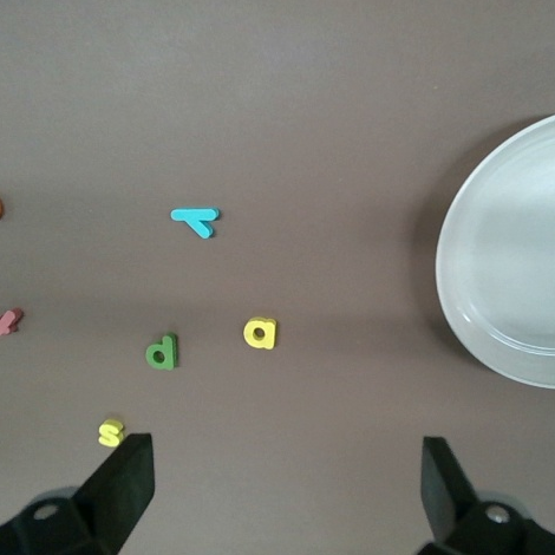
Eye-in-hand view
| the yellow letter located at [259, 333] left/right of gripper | Left. |
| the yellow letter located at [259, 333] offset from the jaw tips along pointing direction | 0.214 metres. |
